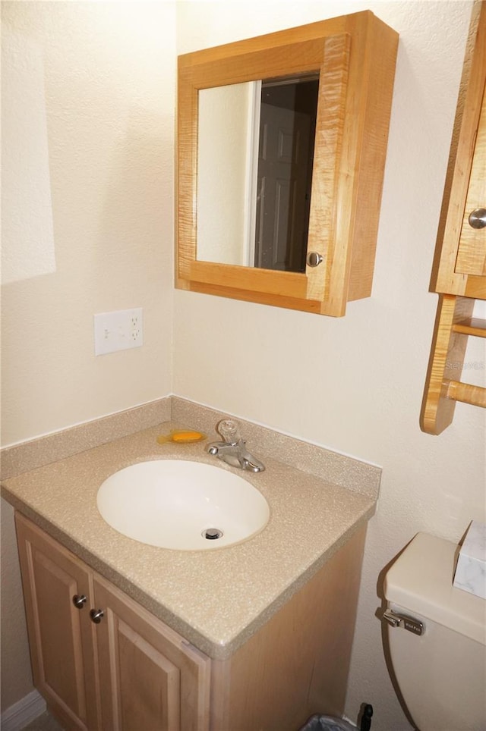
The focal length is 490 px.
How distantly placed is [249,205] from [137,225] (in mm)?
364

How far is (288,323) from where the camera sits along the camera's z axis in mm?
1261

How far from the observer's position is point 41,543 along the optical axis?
3.73 ft

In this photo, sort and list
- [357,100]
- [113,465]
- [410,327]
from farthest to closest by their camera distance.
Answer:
[113,465]
[410,327]
[357,100]

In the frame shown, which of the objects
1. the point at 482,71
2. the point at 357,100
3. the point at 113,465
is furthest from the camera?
the point at 113,465

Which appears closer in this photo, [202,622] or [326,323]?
[202,622]

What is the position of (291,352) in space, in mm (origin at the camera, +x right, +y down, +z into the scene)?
(125, -33, 1273)

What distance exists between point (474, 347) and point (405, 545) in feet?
1.69

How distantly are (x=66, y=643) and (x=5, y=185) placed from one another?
3.49ft

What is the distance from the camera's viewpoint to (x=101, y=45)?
115 centimetres

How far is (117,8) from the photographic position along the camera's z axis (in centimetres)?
116

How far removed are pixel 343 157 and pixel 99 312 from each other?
28.8 inches

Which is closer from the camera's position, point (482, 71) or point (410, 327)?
point (482, 71)

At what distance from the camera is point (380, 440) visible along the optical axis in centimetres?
117

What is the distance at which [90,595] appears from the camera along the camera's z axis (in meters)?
1.04

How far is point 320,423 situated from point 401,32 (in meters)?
0.87

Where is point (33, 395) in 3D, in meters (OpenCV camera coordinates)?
(-0.51, 0.07, 1.20)

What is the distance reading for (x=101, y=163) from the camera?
120cm

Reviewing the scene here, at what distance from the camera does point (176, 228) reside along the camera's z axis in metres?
1.43

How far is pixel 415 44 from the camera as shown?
3.16 feet

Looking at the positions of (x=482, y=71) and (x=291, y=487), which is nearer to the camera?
(x=482, y=71)

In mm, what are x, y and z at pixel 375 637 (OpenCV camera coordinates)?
(349, 718, 1292)

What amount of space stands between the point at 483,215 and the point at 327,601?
0.87 metres
